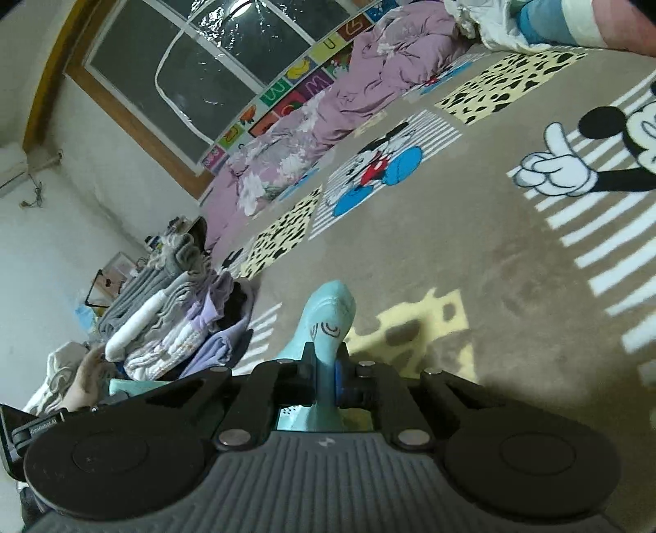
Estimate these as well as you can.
Query: distance camera the surface at (138, 253)
Result: 204.6 cm
Query: The surface at (518, 251) — depth?
Result: 17.8 cm
Query: Can you see whether the surface at (155, 70) or the surface at (512, 48) is farther from the camera?
Result: The surface at (155, 70)
Query: From where this photo was taken, how far away is the surface at (467, 77)?
Result: 55.6 cm
Query: What distance separates the surface at (233, 55) from the camera?
Result: 123.2 cm
Query: How far into the scene is the surface at (369, 180), counting from the camera?
Result: 50.6 cm
Query: What's the length of the vector from the surface at (467, 77) to the surface at (518, 251)?
Result: 63.1 cm
